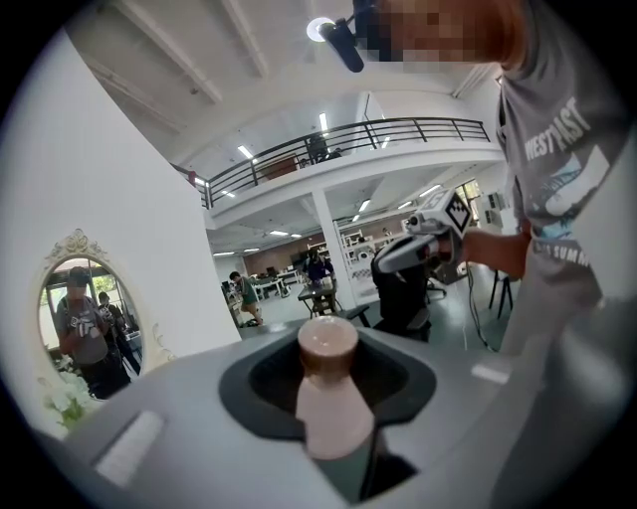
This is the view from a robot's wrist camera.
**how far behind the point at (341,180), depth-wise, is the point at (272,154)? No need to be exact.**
Roughly 0.5 m farther from the camera.

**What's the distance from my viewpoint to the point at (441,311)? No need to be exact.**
I'd say 1.8 m.

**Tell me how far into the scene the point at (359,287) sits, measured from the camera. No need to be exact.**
Looks like 3.1 m.

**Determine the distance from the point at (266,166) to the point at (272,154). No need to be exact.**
It comes to 0.5 m.

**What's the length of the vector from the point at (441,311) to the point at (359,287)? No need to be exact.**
They're about 1.6 m apart.

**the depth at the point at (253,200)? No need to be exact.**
I'd estimate 2.8 m.

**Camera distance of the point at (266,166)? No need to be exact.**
Roughly 2.9 m.

